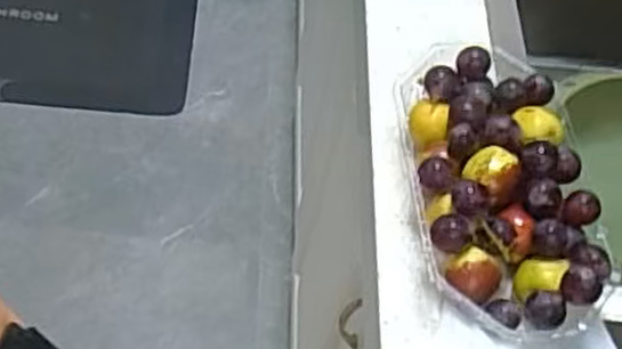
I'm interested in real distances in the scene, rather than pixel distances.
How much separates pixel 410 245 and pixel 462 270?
49 mm

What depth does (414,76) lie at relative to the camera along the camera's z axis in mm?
576

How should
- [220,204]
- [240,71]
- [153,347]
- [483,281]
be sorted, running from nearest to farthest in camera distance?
[483,281], [153,347], [220,204], [240,71]

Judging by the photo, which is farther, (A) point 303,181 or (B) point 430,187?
(A) point 303,181

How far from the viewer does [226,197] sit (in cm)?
153.8

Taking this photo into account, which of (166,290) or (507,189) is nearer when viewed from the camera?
(507,189)

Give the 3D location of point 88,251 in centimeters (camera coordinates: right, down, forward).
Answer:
(-39.5, 13.7, 144.6)

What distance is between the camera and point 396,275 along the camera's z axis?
528mm

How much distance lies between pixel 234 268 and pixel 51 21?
674mm

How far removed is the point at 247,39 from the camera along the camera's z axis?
1.763 m

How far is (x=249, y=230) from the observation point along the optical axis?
1515 mm

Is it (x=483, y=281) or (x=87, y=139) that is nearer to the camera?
(x=483, y=281)

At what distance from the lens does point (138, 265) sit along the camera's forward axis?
4.769 feet

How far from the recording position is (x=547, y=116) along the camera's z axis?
546 millimetres

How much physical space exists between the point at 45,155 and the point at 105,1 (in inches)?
16.19

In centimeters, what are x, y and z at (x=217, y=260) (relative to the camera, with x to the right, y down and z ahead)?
(-16.9, 15.5, 148.0)

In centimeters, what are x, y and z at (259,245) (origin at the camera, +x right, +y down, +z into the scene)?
(-9.4, 13.0, 150.3)

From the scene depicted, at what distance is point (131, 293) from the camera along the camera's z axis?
4.665 feet

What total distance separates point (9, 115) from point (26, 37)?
0.206 m

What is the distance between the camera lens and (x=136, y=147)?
1560 millimetres

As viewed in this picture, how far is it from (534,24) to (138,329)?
0.836m

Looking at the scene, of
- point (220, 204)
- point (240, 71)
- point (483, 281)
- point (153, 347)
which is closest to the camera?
point (483, 281)

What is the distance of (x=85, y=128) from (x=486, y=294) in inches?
47.60
